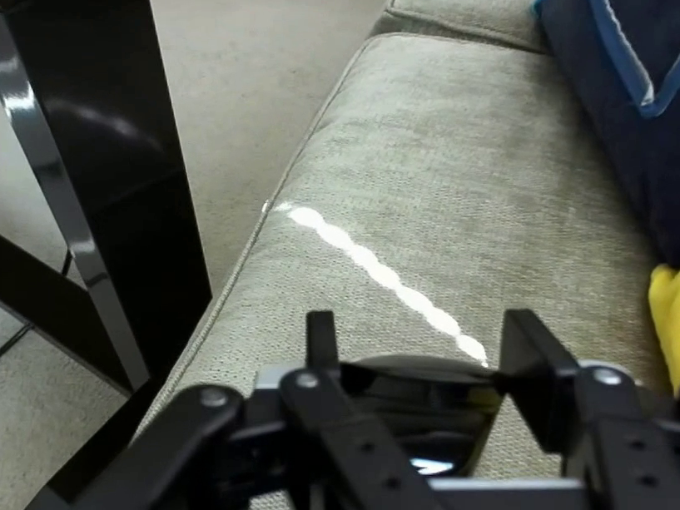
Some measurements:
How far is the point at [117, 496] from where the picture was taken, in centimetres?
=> 9.0 cm
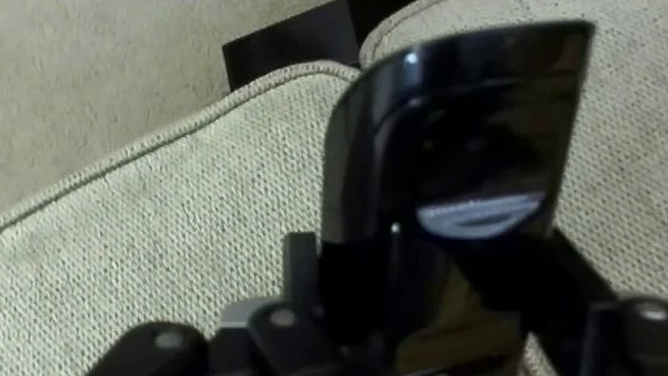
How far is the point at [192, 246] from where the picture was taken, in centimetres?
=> 34.3 cm
